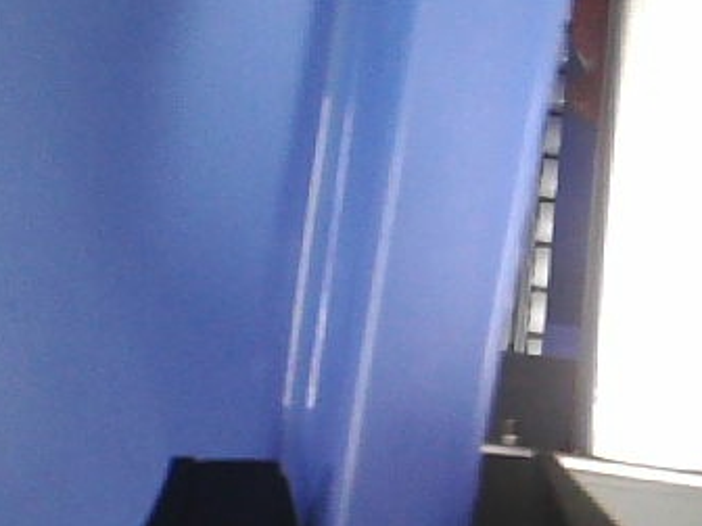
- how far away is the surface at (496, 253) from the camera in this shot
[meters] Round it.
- about 0.09 m
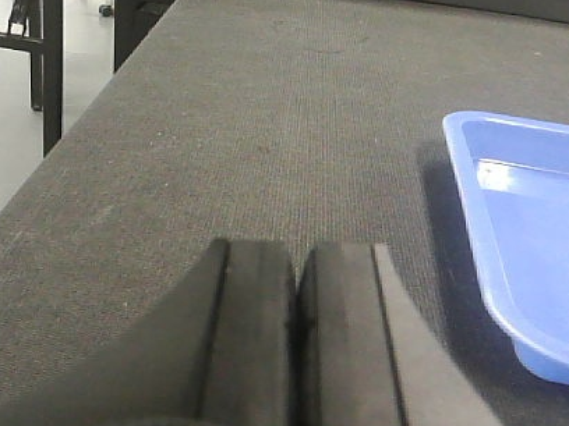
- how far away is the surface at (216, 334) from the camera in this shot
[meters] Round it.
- about 0.09 m
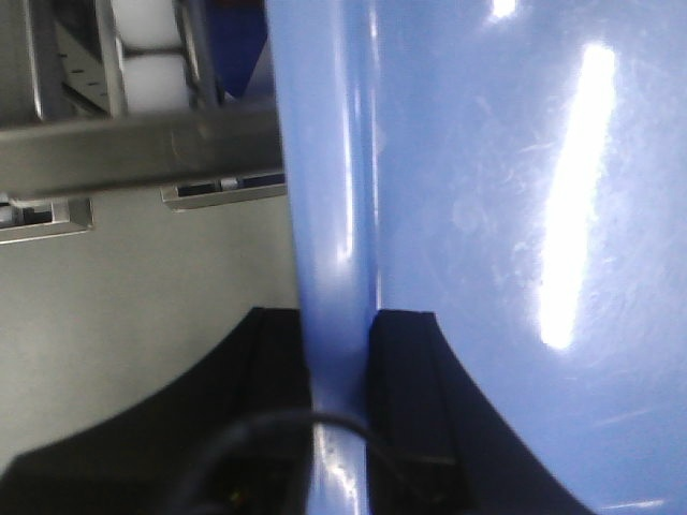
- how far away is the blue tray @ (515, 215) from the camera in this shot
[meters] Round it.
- about 0.17 m
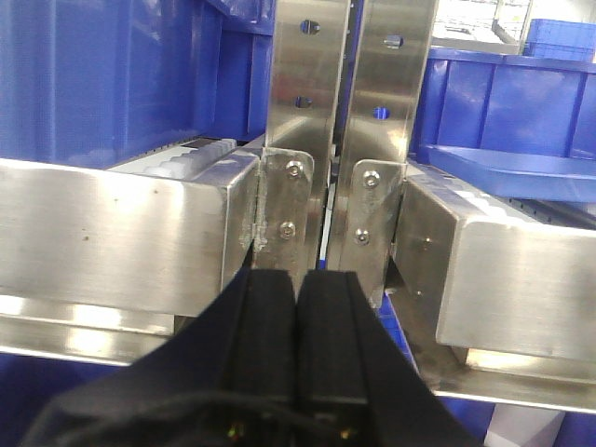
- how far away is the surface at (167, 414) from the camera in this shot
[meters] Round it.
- about 0.06 m
